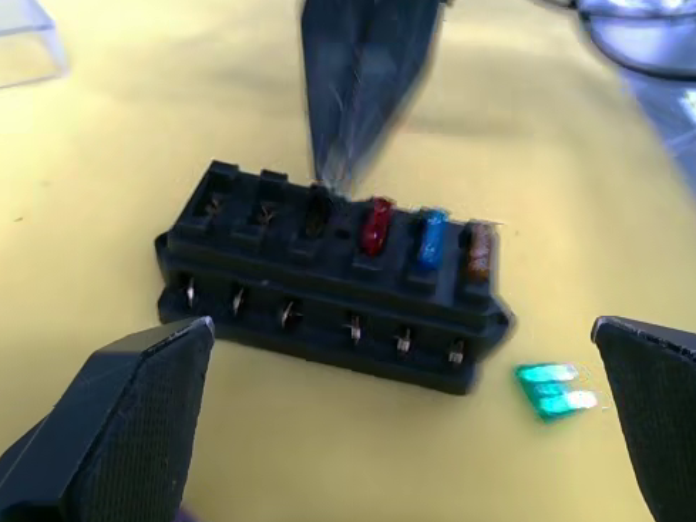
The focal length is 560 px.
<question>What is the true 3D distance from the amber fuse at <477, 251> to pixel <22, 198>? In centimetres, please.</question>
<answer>Approximately 14.9 cm.</answer>
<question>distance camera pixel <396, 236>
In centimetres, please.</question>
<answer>Its depth is about 15.7 cm.</answer>
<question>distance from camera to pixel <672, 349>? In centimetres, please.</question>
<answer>Estimated at 7.8 cm.</answer>
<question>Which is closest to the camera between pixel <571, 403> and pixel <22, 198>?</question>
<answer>Pixel <571, 403> is closest.</answer>
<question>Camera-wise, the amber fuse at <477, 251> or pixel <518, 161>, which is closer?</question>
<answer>Going with the amber fuse at <477, 251>.</answer>
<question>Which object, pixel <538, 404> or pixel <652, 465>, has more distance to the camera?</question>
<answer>Pixel <538, 404>.</answer>
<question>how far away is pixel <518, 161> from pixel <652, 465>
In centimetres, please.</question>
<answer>My estimate is 17.8 cm.</answer>
